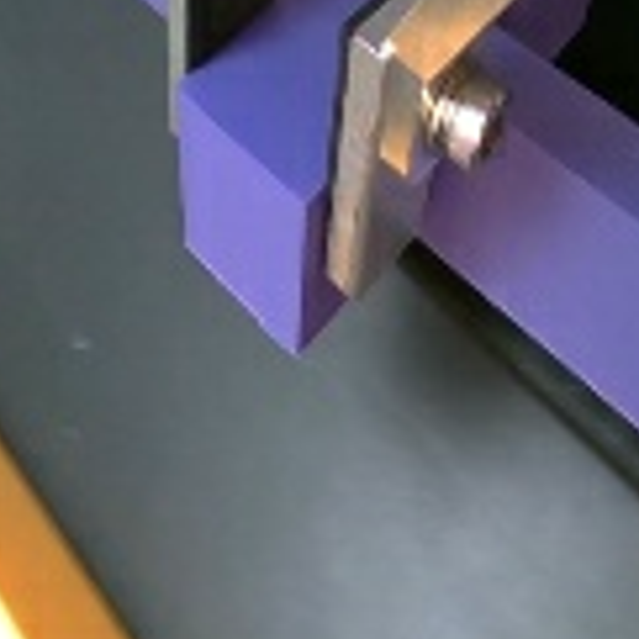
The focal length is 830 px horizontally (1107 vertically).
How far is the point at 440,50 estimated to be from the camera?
4.89 inches

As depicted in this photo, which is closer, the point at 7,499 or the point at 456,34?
the point at 456,34

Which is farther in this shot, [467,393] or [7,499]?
[7,499]

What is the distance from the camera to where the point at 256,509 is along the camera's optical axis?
0.811 feet

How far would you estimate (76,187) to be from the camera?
0.292 metres

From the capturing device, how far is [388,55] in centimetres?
12.3

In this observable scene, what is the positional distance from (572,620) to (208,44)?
140 mm

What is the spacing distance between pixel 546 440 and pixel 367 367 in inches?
2.04

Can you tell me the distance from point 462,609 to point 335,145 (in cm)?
11.8

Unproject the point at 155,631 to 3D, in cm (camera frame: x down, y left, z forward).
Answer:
(7.2, 5.1, 25.1)

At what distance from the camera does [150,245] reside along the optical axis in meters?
0.277

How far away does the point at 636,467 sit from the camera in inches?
6.69

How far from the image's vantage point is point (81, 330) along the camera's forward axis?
0.920 ft

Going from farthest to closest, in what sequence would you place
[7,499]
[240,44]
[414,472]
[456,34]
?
[7,499]
[414,472]
[240,44]
[456,34]

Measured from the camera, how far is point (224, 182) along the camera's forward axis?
15.7 cm

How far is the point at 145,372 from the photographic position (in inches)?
10.58

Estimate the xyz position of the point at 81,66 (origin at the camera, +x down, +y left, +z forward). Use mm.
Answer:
(-71, 88, 301)

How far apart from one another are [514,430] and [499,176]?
3.10 inches

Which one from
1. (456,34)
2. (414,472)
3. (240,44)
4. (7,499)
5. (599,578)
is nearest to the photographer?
(456,34)

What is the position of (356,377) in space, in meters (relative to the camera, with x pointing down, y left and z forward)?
(0.013, -0.010, 0.244)

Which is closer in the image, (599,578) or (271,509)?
(599,578)

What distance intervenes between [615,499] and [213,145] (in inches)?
4.98

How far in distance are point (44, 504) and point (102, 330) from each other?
4.9 cm
